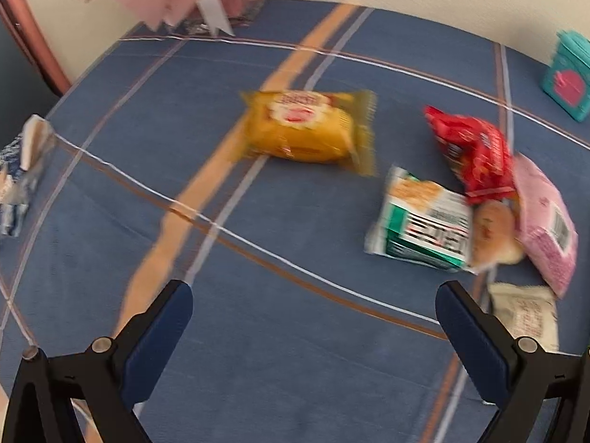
Operator: If a robot asked for the item further left, in the camera's view, chose wrongly, which did it take, the yellow packet at (308, 130) or the small bun at (495, 239)?
Robot: the small bun
Operator: A gripper sweeps horizontally across the image from the right edge to the left edge. Which does it pass first, the small bun at (495, 239) or the yellow packet at (308, 130)?
Robot: the small bun
Operator: Say someone nudges the green-and-white packet at (422, 225) straight away from the middle of the picture. Would it slide left or right?
Robot: right
Operator: If this photo were printed and then turned round through a half circle, which side would the red bag at (475, 154) be on, right or left?
Robot: left
